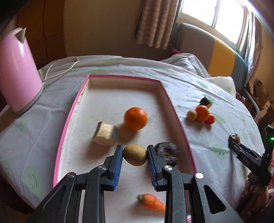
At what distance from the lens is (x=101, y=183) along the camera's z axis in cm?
6.5

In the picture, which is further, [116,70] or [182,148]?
[116,70]

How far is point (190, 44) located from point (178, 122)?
39.57 inches

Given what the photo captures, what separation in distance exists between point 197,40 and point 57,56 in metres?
1.701

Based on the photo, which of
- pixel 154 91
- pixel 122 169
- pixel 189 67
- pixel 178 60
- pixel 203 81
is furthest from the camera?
pixel 178 60

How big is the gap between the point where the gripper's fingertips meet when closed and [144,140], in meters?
0.048

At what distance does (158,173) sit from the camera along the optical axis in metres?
0.073

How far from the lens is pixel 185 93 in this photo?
0.299 metres

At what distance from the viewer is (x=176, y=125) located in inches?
7.32

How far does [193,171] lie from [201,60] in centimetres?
112.6

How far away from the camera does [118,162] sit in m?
0.090

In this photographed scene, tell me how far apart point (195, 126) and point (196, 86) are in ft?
0.710

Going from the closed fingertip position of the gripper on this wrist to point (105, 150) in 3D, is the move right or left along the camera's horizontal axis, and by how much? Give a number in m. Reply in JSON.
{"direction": "left", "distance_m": 0.045}

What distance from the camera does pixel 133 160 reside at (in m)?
0.108

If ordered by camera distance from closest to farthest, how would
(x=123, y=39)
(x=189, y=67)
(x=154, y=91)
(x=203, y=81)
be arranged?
(x=154, y=91) → (x=203, y=81) → (x=189, y=67) → (x=123, y=39)

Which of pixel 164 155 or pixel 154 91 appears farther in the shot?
pixel 154 91

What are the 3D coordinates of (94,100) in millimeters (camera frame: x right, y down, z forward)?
(-87, -40, 213)

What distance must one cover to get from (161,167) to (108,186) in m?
0.045

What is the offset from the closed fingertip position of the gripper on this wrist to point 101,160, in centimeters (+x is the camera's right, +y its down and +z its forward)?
(-4.8, 2.5, 1.0)

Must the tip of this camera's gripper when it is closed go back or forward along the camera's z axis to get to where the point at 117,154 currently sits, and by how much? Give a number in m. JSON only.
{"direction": "back", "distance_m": 0.030}

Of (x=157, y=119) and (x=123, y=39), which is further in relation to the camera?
(x=123, y=39)

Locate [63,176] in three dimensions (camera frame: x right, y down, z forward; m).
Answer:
(-0.099, 0.078, 0.106)

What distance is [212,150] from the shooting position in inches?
7.11

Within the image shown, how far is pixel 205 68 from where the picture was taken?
836 mm

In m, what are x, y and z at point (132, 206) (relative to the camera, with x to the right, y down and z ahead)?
(-0.002, 0.115, 0.105)

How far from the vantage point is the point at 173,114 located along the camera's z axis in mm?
195

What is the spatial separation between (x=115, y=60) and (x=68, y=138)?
1.069ft
